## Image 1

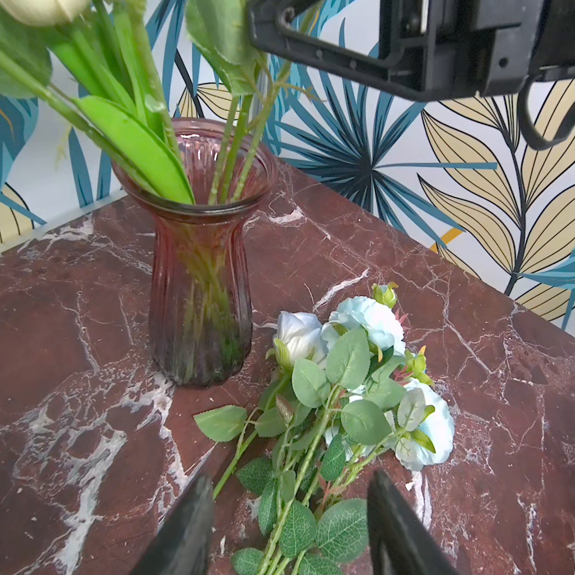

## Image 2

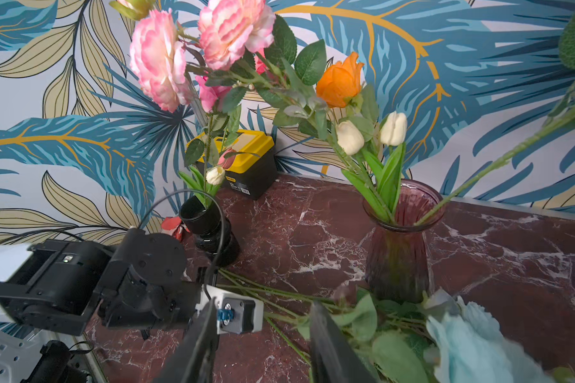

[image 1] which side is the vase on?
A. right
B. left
B

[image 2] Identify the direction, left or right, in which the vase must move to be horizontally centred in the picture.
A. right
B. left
A

